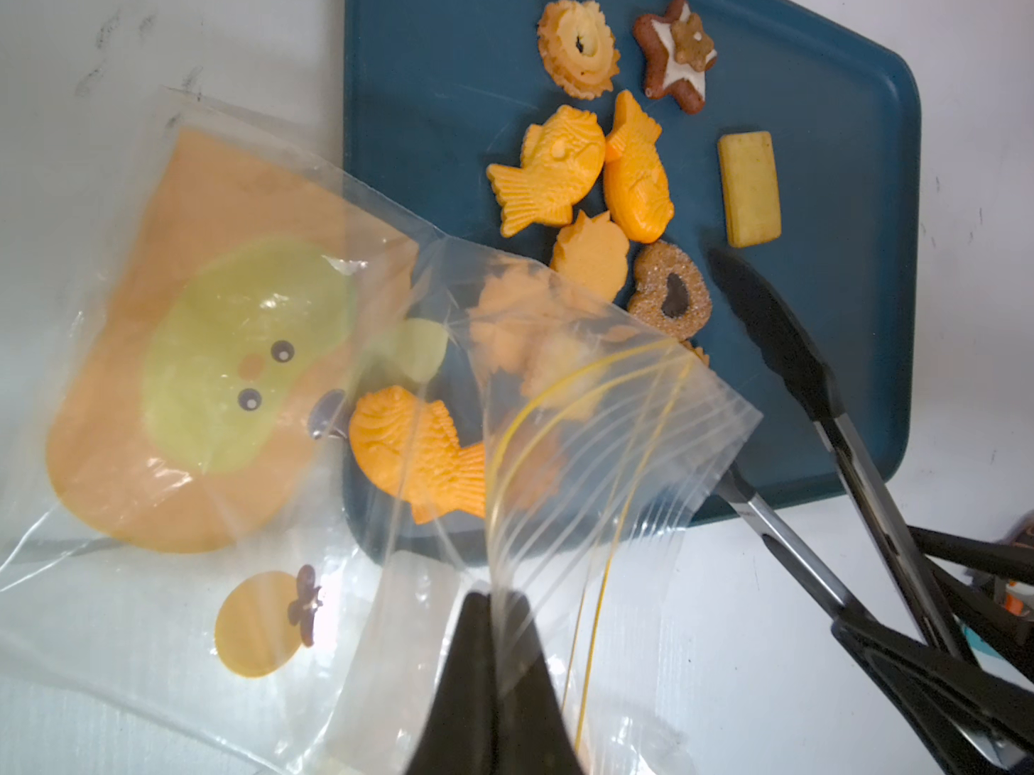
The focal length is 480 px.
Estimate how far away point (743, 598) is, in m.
0.282
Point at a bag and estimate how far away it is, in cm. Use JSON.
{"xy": [229, 394], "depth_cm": 15.6}
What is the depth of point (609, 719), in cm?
24.4
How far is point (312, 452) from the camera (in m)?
0.171
